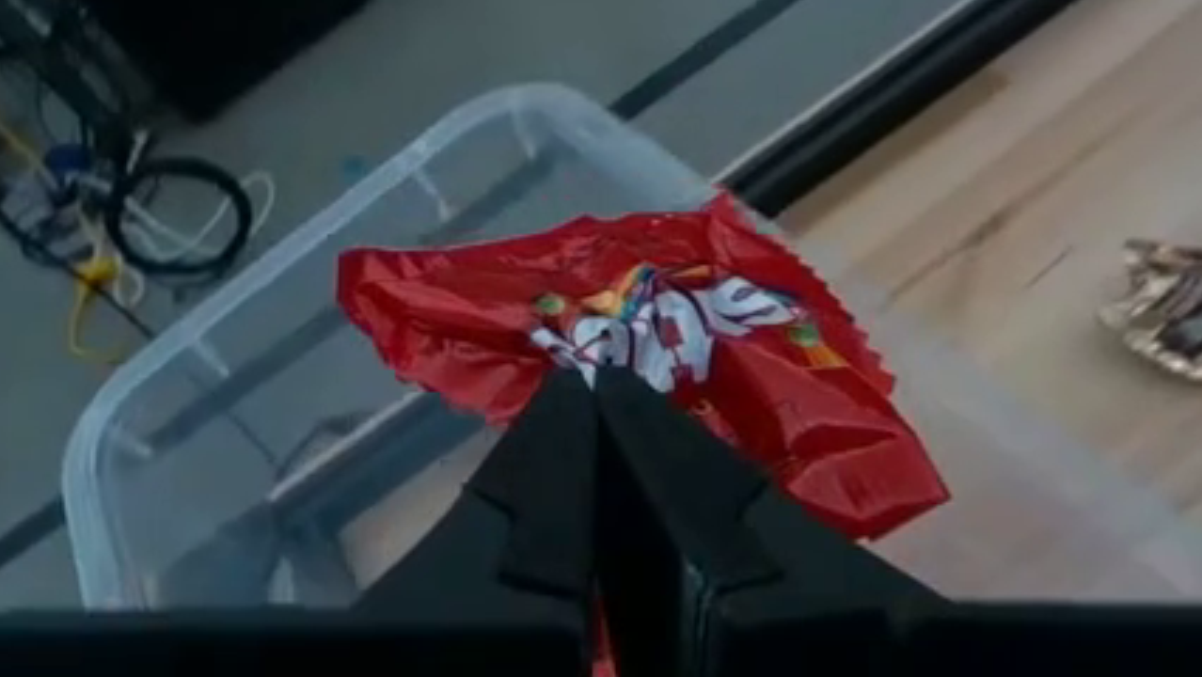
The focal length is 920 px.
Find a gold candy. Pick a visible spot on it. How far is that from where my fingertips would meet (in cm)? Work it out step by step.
Where the fingertips would meet: pixel (576, 412), depth ≈ 11.0 cm
Gold candy: pixel (1172, 314), depth ≈ 29.3 cm
Ahead = object depth − fingertip depth = 29.3 − 11.0 = 18.3 cm
Right of the fingertips ≈ 21.0 cm
Down from the fingertips ≈ 0.1 cm
Total distance = √(ahead² + right² + down²) = √(18.3² + 21.0² + 0.1²) = 27.9 cm
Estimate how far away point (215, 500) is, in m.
0.300
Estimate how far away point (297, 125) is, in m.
2.250
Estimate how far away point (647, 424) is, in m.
0.088
